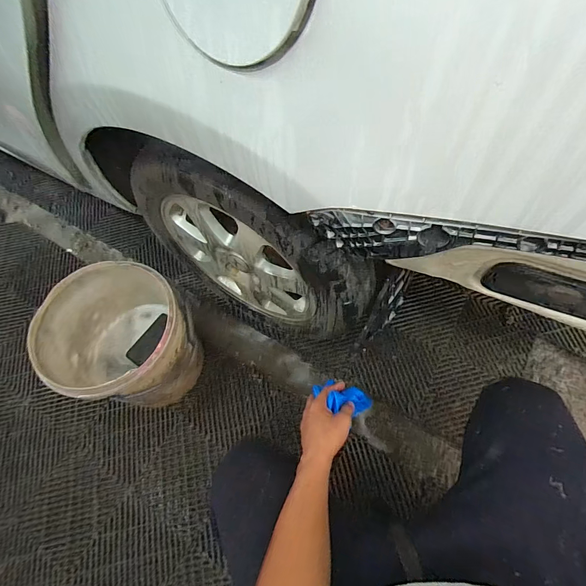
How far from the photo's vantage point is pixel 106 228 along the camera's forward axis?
1152 millimetres

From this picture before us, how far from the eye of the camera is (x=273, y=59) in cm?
31.1

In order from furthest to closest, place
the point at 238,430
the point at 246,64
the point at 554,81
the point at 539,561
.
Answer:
the point at 238,430 → the point at 539,561 → the point at 246,64 → the point at 554,81

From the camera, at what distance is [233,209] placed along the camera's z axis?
0.56m

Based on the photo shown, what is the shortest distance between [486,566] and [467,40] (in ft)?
2.00

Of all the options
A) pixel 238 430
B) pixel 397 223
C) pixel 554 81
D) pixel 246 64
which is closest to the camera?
pixel 554 81

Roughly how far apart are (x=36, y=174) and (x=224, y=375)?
934 mm

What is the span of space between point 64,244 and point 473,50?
4.482ft

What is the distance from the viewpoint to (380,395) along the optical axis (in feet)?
2.99

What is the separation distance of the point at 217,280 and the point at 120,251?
442 mm

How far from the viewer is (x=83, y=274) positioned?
0.76 m

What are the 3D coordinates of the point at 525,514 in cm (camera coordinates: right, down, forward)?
(32.5, 31.0, 48.4)

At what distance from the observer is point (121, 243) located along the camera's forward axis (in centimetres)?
117.7

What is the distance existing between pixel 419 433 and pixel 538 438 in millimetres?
374

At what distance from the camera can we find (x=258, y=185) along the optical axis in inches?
16.76

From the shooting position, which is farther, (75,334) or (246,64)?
(75,334)

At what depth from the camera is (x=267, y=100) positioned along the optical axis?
33.7 centimetres

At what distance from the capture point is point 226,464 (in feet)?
2.79

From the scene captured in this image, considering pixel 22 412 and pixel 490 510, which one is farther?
pixel 22 412

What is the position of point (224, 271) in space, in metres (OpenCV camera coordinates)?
(-0.171, -0.052, 0.865)

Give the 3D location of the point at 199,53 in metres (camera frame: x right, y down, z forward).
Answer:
(-0.088, -0.226, 0.327)

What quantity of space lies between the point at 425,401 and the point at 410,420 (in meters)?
0.06
